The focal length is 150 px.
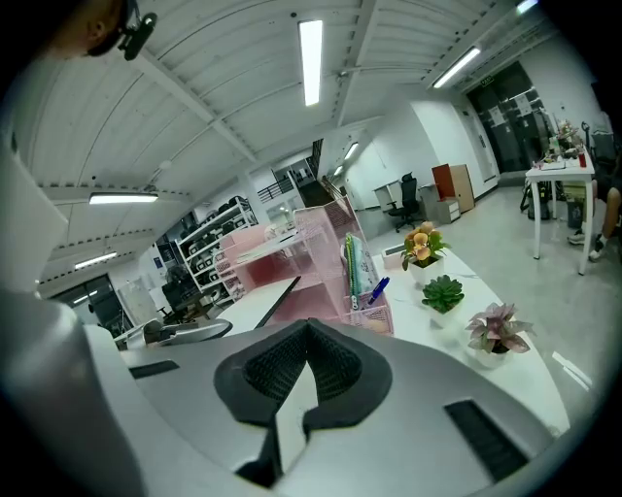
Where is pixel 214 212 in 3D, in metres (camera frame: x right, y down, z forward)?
(-2.131, -0.763, 2.899)

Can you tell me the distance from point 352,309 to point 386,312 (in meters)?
0.077

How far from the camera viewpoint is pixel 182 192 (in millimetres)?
2750

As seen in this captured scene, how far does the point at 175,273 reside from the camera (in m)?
3.346

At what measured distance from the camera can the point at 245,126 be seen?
6.363 ft

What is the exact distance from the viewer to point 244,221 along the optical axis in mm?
2884

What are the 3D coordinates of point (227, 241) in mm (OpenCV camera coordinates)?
(-246, -15, 407)

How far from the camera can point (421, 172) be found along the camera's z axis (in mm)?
2482

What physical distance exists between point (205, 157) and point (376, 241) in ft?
12.401

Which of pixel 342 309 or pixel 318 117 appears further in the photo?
pixel 318 117

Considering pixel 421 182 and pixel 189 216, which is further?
pixel 189 216

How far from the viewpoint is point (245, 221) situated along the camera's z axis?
286.7 centimetres

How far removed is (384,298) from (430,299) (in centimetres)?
8.2

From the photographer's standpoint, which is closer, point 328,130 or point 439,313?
point 439,313

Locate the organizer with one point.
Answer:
[325,256]

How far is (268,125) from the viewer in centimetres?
218.3

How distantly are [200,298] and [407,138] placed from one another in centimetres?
552.2

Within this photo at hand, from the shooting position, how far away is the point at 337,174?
4.819 metres
